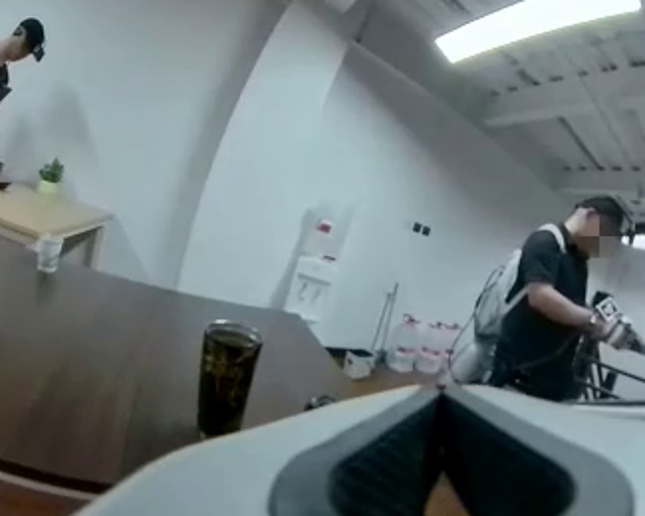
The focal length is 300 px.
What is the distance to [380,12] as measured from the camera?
1.896 metres

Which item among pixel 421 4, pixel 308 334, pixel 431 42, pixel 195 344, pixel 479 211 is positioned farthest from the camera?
pixel 479 211

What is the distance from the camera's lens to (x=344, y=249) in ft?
7.734

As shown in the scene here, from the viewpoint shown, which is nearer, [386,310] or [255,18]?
[255,18]

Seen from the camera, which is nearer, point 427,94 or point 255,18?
point 255,18

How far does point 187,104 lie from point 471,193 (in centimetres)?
248.2

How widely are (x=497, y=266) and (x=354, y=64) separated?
8.302ft

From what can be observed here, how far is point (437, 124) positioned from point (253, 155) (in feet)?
5.261

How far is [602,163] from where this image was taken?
236.0 cm

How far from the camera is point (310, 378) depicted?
0.674 meters

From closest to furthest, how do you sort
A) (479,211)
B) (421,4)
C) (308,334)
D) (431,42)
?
(308,334)
(421,4)
(431,42)
(479,211)

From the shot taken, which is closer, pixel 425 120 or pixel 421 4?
pixel 421 4

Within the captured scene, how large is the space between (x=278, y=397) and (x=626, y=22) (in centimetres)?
241.7

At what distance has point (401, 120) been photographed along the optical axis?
2244 millimetres

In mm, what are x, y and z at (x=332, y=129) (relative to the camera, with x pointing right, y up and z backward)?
(39, 938, -2118)

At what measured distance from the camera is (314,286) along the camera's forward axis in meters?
2.056

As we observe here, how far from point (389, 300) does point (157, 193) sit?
1.937 meters

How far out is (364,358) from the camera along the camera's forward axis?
219.2cm

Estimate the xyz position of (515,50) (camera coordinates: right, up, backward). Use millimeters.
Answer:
(1336, 1592, -1604)

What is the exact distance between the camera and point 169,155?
1842 millimetres

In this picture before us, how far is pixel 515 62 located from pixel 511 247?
6.683 ft

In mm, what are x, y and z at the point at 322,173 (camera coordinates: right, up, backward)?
(-16, 616, -2179)

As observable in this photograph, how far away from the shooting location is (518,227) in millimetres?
2908
